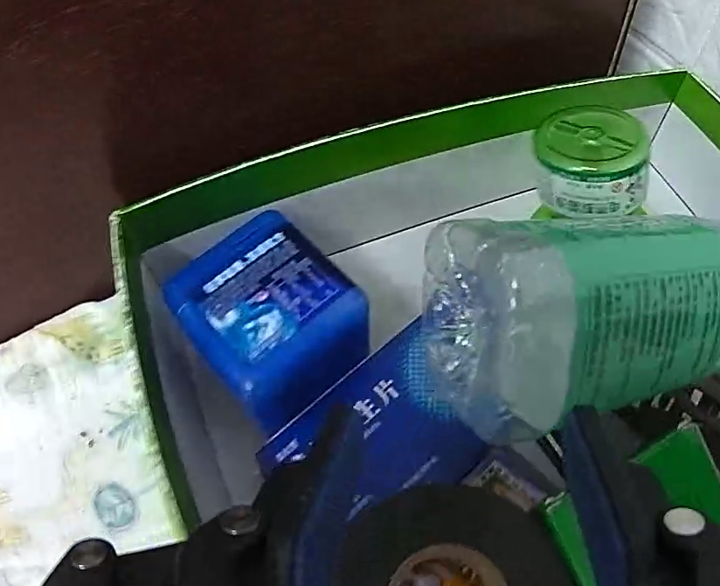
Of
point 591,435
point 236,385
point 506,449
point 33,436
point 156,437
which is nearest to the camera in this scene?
point 591,435

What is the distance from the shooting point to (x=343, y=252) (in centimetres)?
24.3

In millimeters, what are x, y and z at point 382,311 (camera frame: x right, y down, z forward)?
(9, 8, 227)

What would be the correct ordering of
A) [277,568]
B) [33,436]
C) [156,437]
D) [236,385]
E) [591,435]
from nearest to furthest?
1. [277,568]
2. [591,435]
3. [156,437]
4. [236,385]
5. [33,436]

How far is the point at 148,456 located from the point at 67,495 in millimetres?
43

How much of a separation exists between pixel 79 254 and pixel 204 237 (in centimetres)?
5.4

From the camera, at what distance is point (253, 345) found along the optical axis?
6.36 inches

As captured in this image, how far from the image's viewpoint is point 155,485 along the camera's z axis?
0.19 metres

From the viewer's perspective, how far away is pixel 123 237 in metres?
0.17

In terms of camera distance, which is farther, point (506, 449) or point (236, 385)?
point (506, 449)

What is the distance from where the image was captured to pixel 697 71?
8.53 inches

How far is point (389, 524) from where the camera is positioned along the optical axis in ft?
0.48

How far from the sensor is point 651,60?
9.52 inches

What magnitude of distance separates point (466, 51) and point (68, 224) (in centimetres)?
17.1

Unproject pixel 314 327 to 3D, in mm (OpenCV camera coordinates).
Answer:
(-14, 11, 165)

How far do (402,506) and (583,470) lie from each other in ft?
0.23

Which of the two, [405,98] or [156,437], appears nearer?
[156,437]

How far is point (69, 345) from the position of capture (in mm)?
208

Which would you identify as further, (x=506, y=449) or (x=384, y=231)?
(x=384, y=231)

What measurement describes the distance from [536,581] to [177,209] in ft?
0.56

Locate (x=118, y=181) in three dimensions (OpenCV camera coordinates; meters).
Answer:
(-0.089, -0.039, 0.178)

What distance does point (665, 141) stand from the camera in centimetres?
25.4

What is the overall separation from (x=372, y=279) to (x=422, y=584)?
0.426ft
